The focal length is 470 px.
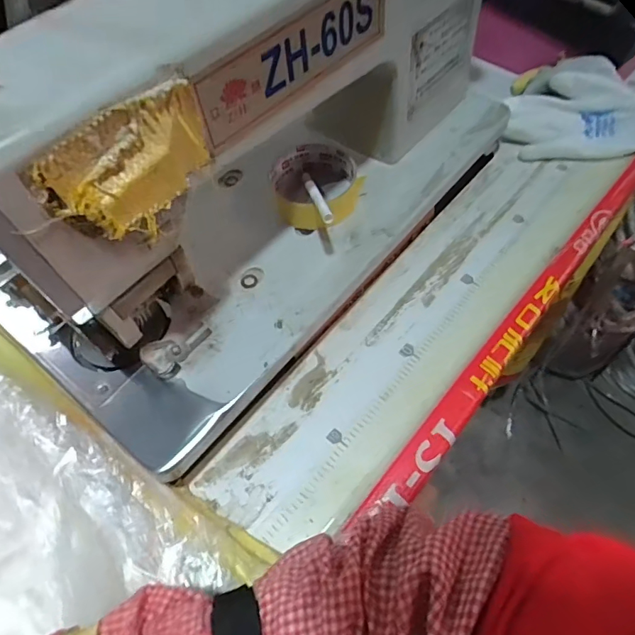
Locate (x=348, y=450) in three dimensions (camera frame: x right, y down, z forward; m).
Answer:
(0.025, 0.106, 0.374)

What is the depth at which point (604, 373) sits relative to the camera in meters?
1.19

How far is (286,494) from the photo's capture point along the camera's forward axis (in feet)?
1.18

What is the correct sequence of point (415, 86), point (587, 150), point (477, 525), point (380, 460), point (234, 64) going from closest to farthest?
point (477, 525), point (234, 64), point (380, 460), point (415, 86), point (587, 150)

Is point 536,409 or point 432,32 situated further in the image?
point 536,409

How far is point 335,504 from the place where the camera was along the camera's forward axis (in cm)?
35.2

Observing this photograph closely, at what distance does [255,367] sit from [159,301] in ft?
0.35

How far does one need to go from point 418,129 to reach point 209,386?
12.65 inches

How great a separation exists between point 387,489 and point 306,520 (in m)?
0.06

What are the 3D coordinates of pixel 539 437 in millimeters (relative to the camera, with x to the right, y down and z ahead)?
(555, 300, 1139)

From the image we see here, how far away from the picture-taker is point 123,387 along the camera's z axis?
360mm

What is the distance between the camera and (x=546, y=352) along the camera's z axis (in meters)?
1.08

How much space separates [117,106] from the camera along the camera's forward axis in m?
0.22

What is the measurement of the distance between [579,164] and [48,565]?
1.958ft

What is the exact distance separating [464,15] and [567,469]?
107.1 cm

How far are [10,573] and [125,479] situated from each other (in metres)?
0.08

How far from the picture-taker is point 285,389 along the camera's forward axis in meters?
0.41

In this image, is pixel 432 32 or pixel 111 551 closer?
pixel 111 551

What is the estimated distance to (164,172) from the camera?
0.816 ft

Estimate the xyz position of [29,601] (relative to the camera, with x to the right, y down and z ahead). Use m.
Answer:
(-0.173, 0.171, 0.292)

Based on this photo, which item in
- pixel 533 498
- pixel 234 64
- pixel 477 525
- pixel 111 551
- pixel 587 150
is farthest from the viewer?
pixel 533 498

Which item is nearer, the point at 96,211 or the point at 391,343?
the point at 96,211

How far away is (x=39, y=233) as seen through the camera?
0.23 metres
